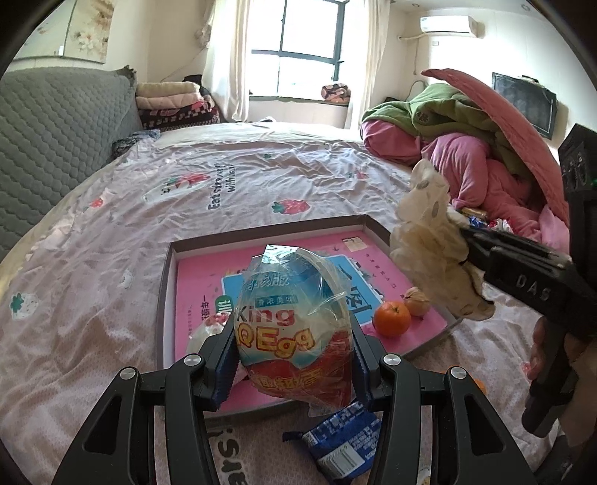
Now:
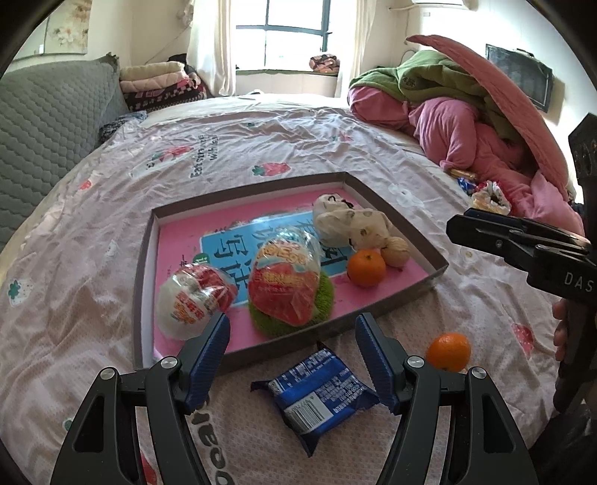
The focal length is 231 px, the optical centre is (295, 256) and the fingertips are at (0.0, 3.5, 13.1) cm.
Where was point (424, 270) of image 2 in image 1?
[444, 319]
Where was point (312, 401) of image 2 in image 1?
[346, 450]
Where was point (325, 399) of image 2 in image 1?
[358, 447]
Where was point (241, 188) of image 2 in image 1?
[263, 228]
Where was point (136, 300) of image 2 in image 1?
[158, 344]
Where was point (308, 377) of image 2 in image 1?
[341, 428]
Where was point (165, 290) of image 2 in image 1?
[187, 332]
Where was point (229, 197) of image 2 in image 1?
[250, 237]
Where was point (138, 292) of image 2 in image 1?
[159, 332]
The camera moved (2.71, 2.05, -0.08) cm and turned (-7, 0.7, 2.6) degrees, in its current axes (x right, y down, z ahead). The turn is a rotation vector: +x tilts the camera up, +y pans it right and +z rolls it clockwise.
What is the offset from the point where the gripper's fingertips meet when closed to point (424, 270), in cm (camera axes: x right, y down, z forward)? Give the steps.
Match in image 1: (444, 319)
Lens distortion: too large to triangulate
Depth: about 23.6 cm
Right of the camera: about 14.9 cm
Down from the camera: about 1.7 cm
From the fingertips = (right, down, depth) - fingertips = (14.9, 1.7, 23.6) - (0.0, 3.5, 13.1) = (14.9, -1.8, 10.5) cm
Between the fingers? no
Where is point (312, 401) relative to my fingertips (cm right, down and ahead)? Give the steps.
Match in image 1: (346, 450)
Lens distortion: too large to triangulate
Depth: about 12.8 cm
Right of the camera: about 1.1 cm
Down from the camera: about 9.5 cm
From the fingertips = (right, down, depth) - fingertips = (1.1, 9.5, 12.8) - (0.0, 3.5, 13.1) = (1.1, 6.0, -0.3) cm
Between the fingers? no
